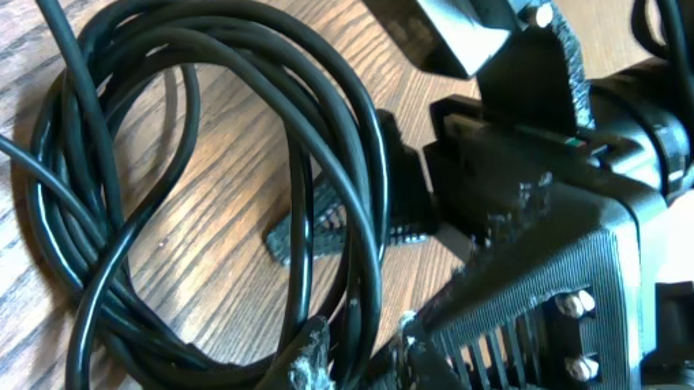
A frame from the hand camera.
the surface at (282, 207) observed depth: 206 mm.
depth reading for the surface at (589, 254): 93 mm.
depth margin the surface at (179, 251) over the surface at (622, 147): 42 mm.
the surface at (603, 291) range from camera: 96 mm.
the surface at (184, 142) range from camera: 158 mm.
the surface at (179, 251) to the surface at (622, 147) straight line: 145 mm.
camera-to-surface at (225, 70) distance: 190 mm.
